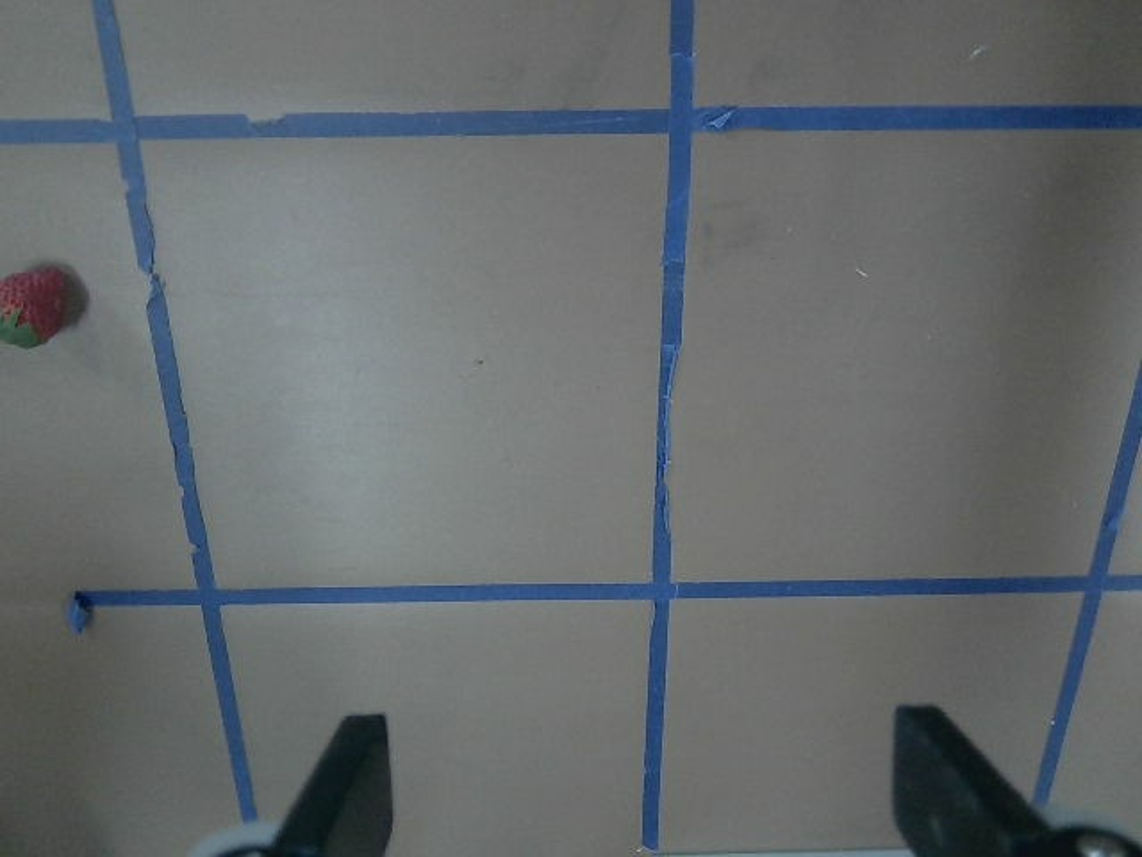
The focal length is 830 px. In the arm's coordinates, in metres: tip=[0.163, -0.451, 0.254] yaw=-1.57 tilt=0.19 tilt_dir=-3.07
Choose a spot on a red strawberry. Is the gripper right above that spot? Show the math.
Red strawberry: pixel (33, 295)
Going straight down, the gripper lands at: (593, 396)
Gap right in the image ≈ -0.248 m
Gap up in the image ≈ 0.061 m
Image right, in the arm's axes = (cos(yaw), sin(yaw)) = (cos(-1.57), sin(-1.57)) = (0.001, -1.000)
Image up, in the arm's axes = (-sin(yaw), cos(yaw)) = (1.000, 0.001)
Move = gap right × image right + gap up × image up = -0.248 × (0.001, -1.000) + 0.061 × (1.000, 0.001) = (0.061, 0.248) m
Target = tip + move = (0.163, -0.451) + (0.061, 0.248) = (0.224, -0.203) m
Distance to move = √(0.061² + 0.248²) = 0.255 m
Lined up (within 0.02 m)? 0.255 ≥ 0.02, so no
